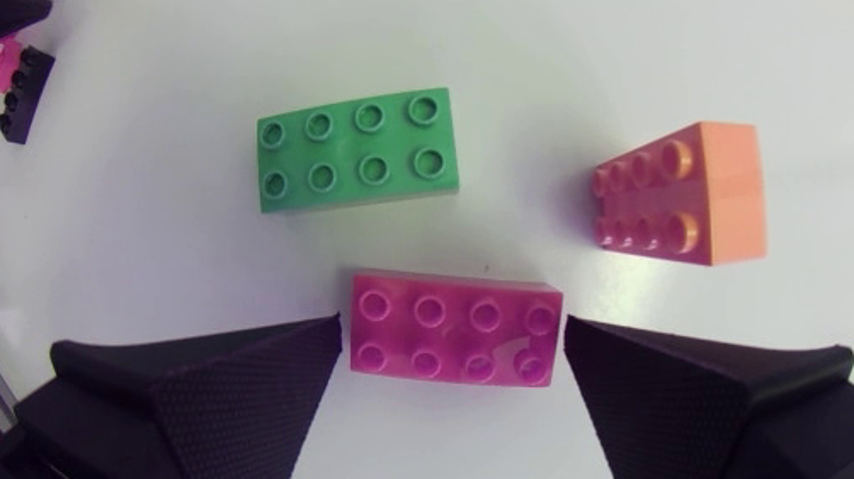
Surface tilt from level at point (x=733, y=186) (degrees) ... 1°
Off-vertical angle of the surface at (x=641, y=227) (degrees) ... 1°
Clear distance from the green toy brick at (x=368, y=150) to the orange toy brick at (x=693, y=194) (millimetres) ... 44 millimetres
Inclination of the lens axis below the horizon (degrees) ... 86°
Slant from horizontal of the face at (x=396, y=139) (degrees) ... 1°
